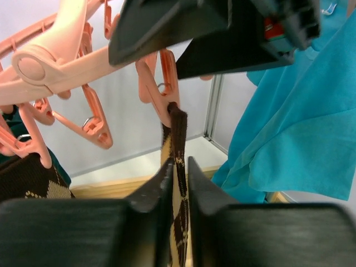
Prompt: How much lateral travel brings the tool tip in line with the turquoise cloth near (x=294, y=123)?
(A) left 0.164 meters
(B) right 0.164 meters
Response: B

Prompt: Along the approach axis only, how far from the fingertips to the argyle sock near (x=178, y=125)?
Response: 0.020 meters

